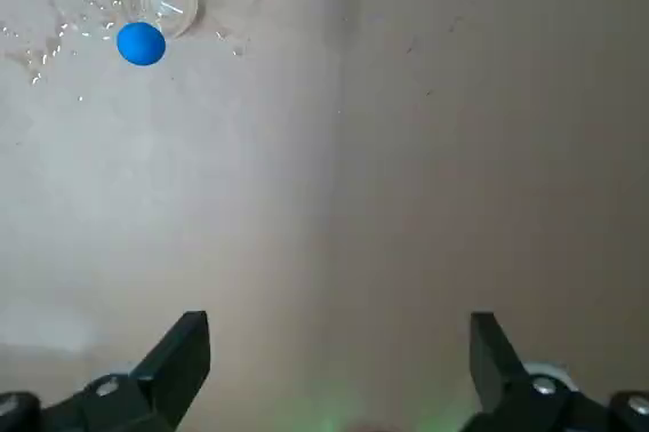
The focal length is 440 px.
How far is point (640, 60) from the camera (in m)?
0.500
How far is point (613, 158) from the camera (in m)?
0.527
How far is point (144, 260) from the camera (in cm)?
61.1
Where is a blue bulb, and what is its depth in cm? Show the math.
Pixel: (141, 42)
Opposite edges: (131, 62), (149, 25)
Span in the image = √((149 − 131)² + (62 − 25)²) = 41 px
Real span ≈ 3.2 cm
Depth = focal length × real span ÷ span in the image = 440 × 3.2 ÷ 41 = 34.3 cm
